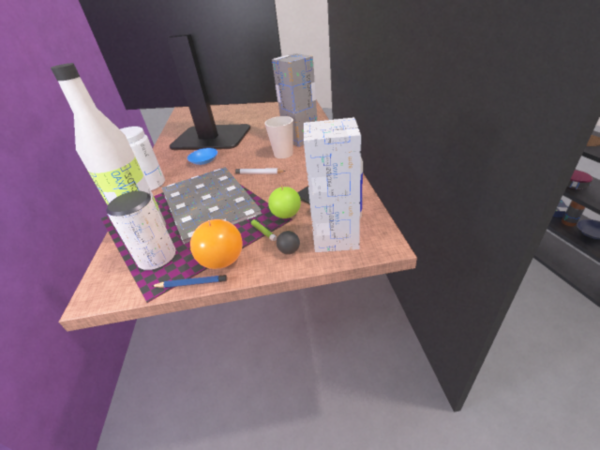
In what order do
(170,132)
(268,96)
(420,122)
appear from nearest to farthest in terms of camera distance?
(420,122) < (268,96) < (170,132)

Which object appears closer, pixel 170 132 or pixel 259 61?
pixel 259 61

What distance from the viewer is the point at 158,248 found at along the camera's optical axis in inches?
20.65

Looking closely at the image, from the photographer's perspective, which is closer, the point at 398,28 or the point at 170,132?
the point at 398,28

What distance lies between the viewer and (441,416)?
2.934 ft

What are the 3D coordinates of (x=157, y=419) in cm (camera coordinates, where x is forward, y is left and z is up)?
(96.7, 42.9, -58.7)

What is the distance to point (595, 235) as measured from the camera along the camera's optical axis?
1139mm

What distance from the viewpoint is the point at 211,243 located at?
48.1 cm

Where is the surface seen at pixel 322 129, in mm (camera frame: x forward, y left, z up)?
(437, -30, 130)

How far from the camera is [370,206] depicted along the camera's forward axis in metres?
0.63

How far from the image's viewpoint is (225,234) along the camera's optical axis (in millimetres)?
491

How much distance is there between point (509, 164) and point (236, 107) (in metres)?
0.97

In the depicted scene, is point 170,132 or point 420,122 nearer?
point 420,122

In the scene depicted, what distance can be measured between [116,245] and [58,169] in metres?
0.56

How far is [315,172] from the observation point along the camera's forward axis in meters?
0.45

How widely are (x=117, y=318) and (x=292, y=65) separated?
2.101 feet

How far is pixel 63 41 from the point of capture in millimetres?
1100

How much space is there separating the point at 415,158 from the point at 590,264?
3.109ft

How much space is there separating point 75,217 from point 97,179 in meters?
0.61

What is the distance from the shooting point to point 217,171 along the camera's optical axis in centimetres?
78.8

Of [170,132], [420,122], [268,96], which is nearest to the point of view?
[420,122]

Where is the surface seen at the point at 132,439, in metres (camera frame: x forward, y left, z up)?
(0.931, 0.487, -0.623)

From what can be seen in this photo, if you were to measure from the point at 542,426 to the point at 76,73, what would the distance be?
1.29 meters
